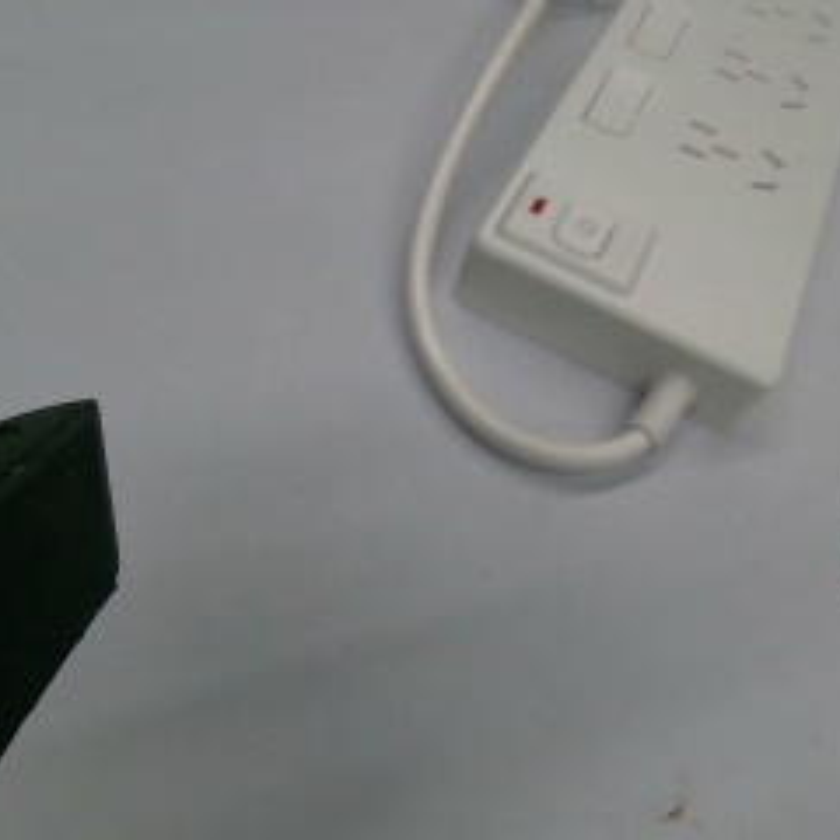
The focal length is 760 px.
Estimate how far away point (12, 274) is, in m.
0.194
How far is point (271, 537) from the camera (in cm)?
17.3
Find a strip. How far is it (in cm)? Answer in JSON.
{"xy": [666, 194], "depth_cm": 21.4}
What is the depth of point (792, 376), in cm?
22.1
